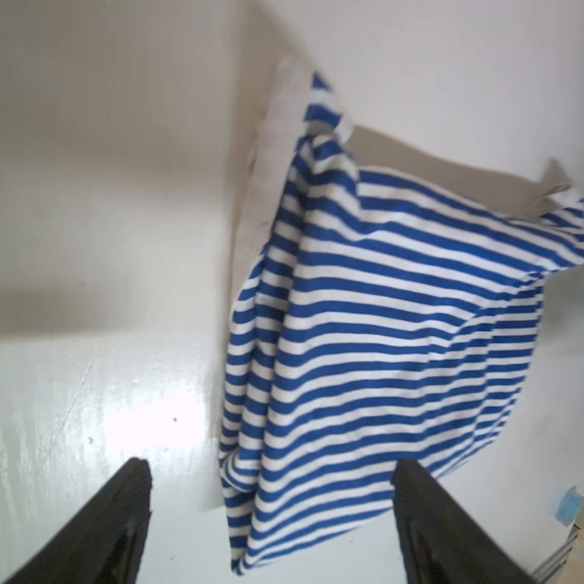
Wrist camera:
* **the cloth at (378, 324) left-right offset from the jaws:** Right: 51 mm.
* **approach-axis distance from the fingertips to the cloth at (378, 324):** 71 mm.
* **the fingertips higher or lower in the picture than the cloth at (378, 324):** Lower.
